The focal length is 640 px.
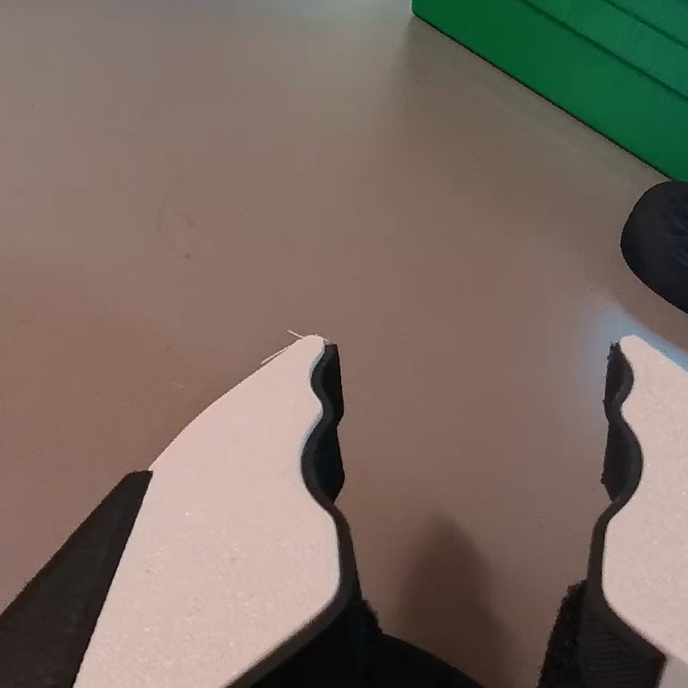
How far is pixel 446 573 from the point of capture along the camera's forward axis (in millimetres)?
189

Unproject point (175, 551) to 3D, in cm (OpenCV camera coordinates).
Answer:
(-1.9, 2.6, 8.3)

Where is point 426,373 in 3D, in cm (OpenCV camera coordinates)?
(3.6, 1.2, 24.8)

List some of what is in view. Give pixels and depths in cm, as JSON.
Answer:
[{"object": "grey table", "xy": [128, 163], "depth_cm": 30.7}, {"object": "green bin", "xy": [580, 40], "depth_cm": 42.0}]

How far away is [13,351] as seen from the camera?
0.226m

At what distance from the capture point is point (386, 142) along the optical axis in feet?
1.210

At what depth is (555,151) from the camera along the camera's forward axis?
41.0 centimetres

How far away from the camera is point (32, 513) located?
18.9 centimetres

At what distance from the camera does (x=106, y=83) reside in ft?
1.151

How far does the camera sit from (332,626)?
69 millimetres

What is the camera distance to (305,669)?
0.068m
